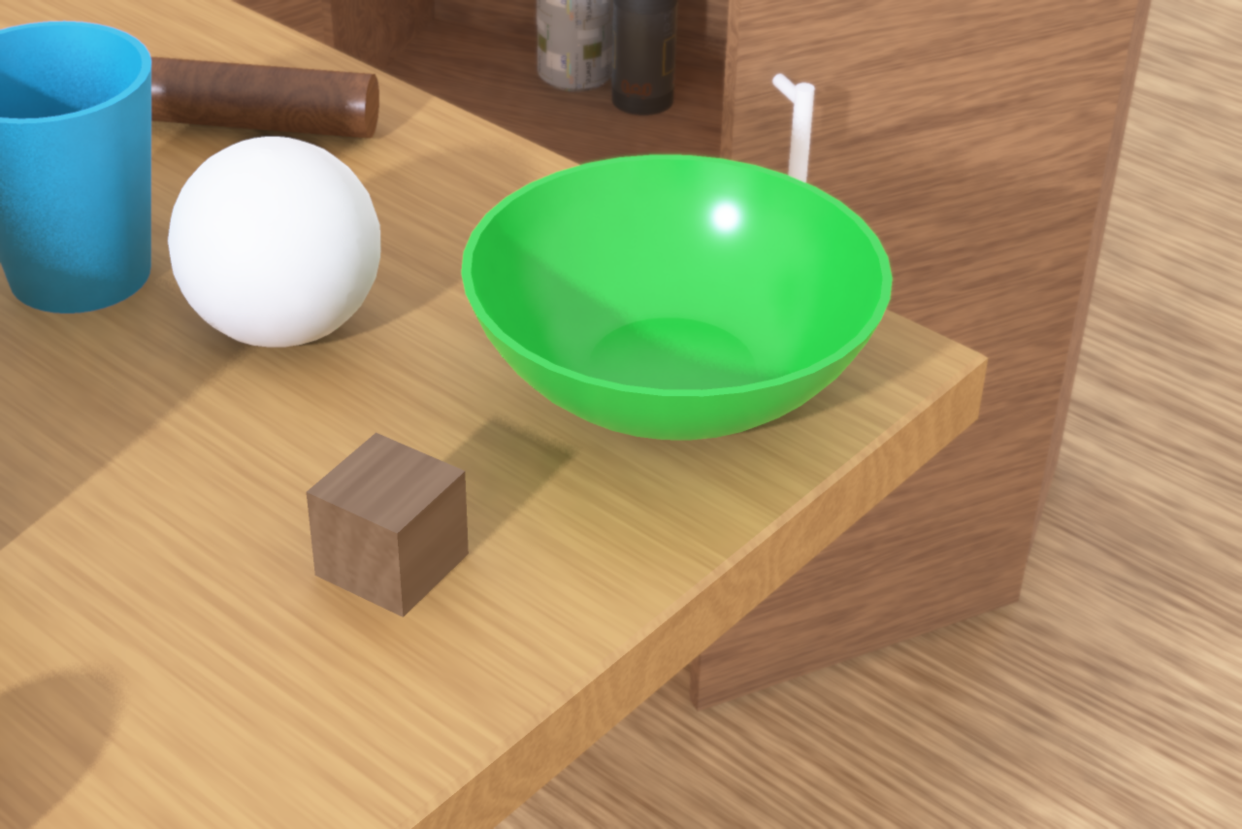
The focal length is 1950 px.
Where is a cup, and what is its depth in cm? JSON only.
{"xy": [75, 165], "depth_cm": 62.0}
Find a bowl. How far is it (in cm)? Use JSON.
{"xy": [675, 291], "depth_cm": 66.6}
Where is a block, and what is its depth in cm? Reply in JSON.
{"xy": [388, 523], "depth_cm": 53.3}
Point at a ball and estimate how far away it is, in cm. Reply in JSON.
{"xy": [275, 242], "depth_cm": 60.2}
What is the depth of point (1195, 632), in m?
1.557
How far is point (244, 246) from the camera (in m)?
0.602
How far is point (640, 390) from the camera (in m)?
0.562
